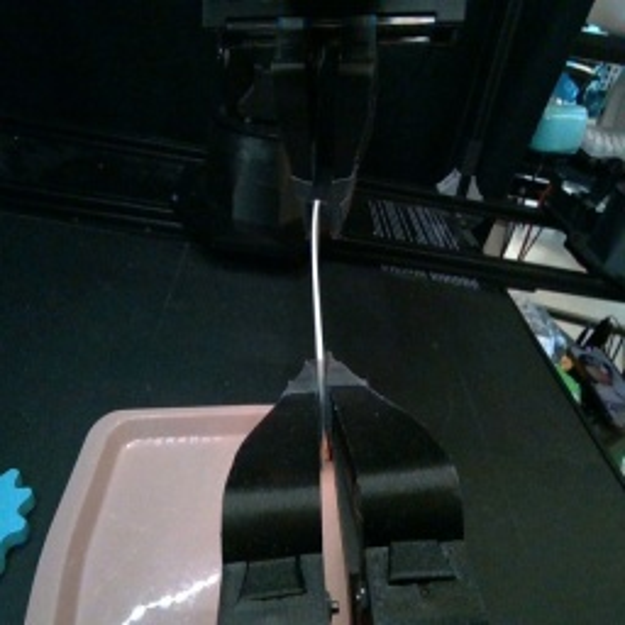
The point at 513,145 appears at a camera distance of 59.5 cm.
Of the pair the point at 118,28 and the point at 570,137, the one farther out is the point at 570,137.
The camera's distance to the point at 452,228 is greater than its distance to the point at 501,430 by 26.2 cm.
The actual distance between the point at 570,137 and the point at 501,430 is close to 52.5 cm.
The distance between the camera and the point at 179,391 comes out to 29.6 cm.
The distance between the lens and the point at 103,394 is 28.3 cm.
